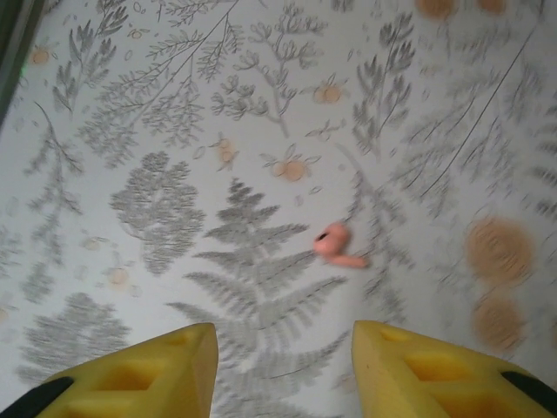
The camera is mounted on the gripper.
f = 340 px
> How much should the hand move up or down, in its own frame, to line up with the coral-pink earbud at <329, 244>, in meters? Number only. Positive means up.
-0.03
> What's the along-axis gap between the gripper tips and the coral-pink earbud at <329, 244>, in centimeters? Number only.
10
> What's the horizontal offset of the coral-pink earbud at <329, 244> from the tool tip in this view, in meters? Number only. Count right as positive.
0.03
